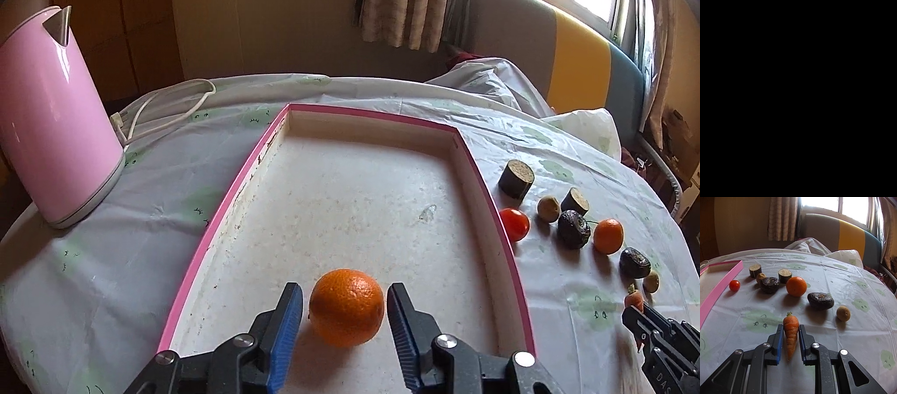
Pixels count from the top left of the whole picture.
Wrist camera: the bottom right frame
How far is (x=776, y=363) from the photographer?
0.194 ft

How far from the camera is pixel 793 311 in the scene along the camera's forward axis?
160 millimetres

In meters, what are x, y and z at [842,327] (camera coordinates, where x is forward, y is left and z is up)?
(0.145, -0.080, -0.054)

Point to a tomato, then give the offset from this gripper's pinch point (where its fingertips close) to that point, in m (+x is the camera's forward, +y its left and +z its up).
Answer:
[734,285], offset (0.049, 0.133, 0.072)

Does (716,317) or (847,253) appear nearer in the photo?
(716,317)

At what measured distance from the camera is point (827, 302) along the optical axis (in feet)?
0.48

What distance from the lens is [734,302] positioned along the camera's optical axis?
0.16m

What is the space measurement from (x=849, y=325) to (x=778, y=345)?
13.5 cm

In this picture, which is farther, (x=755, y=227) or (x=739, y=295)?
(x=755, y=227)

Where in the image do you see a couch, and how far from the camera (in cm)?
(844, 235), 78.8 cm

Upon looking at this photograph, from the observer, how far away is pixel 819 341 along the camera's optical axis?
0.400 feet

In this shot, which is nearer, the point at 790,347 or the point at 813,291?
the point at 790,347

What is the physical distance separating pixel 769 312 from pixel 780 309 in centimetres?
2.0

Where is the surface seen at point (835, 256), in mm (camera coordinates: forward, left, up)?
(533, -245, 254)

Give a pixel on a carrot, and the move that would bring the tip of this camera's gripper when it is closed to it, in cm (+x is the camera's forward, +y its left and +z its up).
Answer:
(790, 332), offset (-2.0, -0.1, 0.3)

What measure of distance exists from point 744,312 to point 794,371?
127 millimetres

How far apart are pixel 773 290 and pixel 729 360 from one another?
0.15 metres

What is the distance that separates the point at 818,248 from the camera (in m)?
0.68

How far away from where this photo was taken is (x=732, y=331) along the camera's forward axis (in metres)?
0.11

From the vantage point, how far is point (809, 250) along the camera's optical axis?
0.56 m
